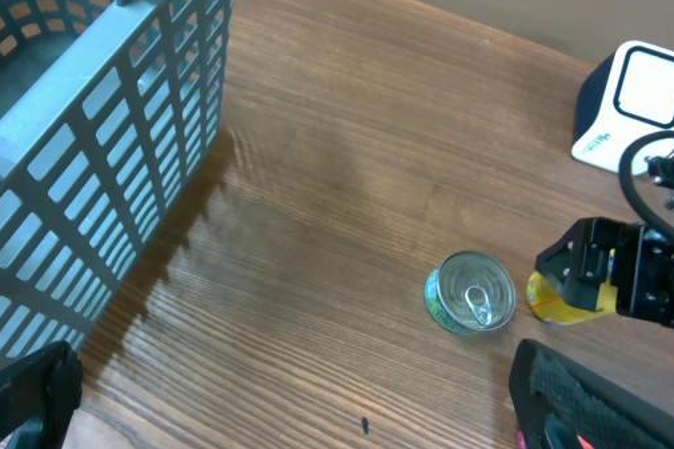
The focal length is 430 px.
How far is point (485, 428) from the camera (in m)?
0.38
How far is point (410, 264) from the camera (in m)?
0.43
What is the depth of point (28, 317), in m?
0.23
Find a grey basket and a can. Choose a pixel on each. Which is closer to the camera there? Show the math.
Grey basket: at (45, 88), depth ~ 15.1 cm
Can: at (469, 289), depth ~ 39.5 cm
Depths: 15.1 < 39.5
Closer to the camera: grey basket
